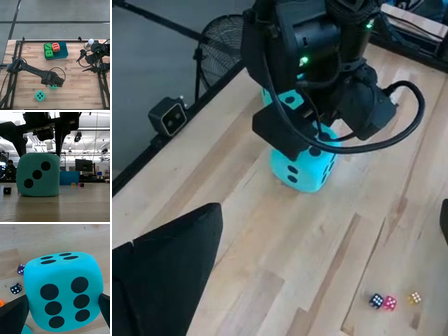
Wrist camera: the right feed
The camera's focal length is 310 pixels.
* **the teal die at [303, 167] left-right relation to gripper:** Left
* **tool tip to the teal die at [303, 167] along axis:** 29.0 centimetres
